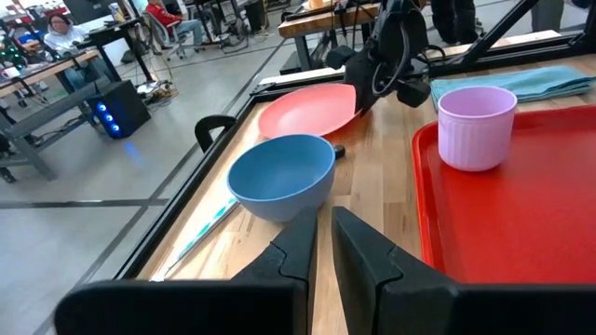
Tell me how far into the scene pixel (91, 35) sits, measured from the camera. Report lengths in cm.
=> 337.6 cm
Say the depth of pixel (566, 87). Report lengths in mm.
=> 494 mm
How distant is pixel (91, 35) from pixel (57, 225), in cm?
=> 233.7 cm
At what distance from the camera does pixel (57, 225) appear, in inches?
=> 86.4 in
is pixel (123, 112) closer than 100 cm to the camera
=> no
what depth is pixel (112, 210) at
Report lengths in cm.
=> 217.4 cm
